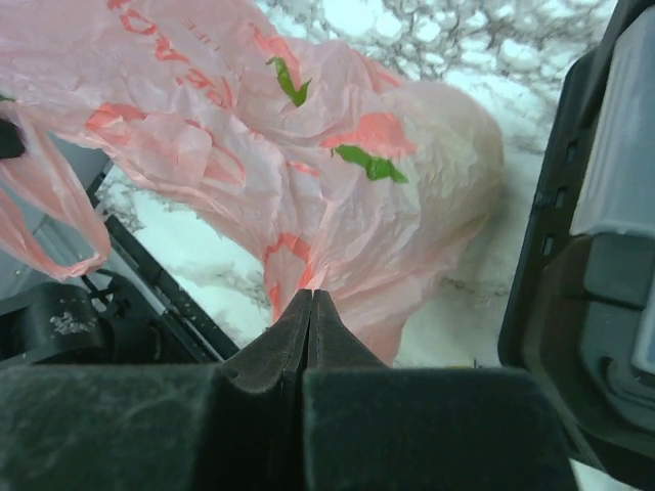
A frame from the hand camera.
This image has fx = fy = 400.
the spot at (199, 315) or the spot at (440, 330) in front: the spot at (440, 330)
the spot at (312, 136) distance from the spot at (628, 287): 0.165 metres
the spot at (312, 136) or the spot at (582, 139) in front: the spot at (582, 139)
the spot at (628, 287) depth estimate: 0.105 metres
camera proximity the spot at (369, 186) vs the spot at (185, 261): the spot at (369, 186)
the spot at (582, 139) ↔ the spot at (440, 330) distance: 0.181 metres
